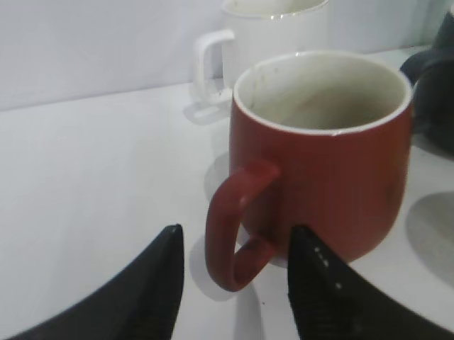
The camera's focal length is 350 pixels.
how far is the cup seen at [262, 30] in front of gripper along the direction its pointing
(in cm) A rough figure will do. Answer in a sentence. To be level with the cup seen at [262, 30], the gripper must still advance 15 centimeters.
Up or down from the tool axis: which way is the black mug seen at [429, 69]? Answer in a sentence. In the end effector's frame, the vertical direction toward the black mug seen at [429, 69] is up.
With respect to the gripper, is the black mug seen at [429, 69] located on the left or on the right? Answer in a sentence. Aligning the TCP with the black mug seen at [429, 69] requires a shift to the right.
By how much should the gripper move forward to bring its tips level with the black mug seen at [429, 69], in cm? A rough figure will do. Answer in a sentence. To be level with the black mug seen at [429, 69], the gripper must still advance 11 centimeters.
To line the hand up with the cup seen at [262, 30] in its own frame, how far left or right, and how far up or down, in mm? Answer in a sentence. To center the cup seen at [262, 30] on the tool axis, the gripper moves 20 millimeters right and 72 millimeters up.
